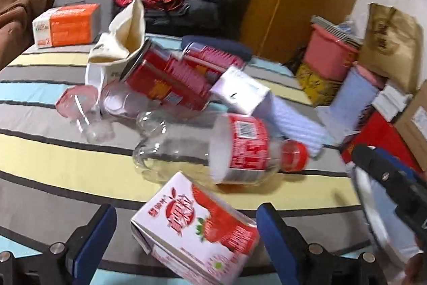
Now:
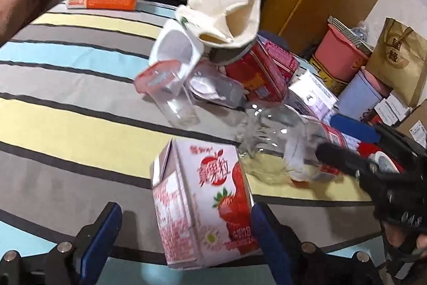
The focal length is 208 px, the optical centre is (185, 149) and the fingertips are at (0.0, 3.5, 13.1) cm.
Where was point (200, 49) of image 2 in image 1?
[104, 71]
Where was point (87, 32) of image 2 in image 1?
[47, 69]
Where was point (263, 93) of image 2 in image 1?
[174, 99]
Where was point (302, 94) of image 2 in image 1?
[224, 92]
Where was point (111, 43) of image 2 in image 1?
[62, 76]
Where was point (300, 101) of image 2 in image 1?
[222, 100]
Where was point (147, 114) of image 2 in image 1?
[69, 134]
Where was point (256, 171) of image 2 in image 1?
[155, 178]
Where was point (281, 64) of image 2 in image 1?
[221, 67]
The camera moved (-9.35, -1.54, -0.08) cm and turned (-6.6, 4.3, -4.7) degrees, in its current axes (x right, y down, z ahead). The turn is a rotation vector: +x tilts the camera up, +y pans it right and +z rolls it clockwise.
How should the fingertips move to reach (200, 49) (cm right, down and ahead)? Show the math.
In image 1: (104, 71)
Lens distortion: too large to triangulate
Depth by eye: about 15.8 cm
Right of the camera: about 1.2 cm
Down from the camera: about -8.3 cm
From the fingertips = (right, down, depth) - fingertips = (1.2, -8.3, 15.8) - (0.0, 3.5, 13.1) = (1.2, -11.8, 2.7) cm
Is that point where the fingertips would close? no
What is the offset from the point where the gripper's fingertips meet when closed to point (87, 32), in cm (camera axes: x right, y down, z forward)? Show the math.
In image 1: (47, 69)
Lens distortion: too large to triangulate
Depth by eye: about 22.1 cm
Right of the camera: about -12.9 cm
Down from the camera: about -15.4 cm
From the fingertips = (right, down, depth) - fingertips = (-12.9, -15.4, 22.1) - (0.0, 3.5, 13.1) = (-12.9, -18.9, 9.0) cm
Is that point where the fingertips would close? no
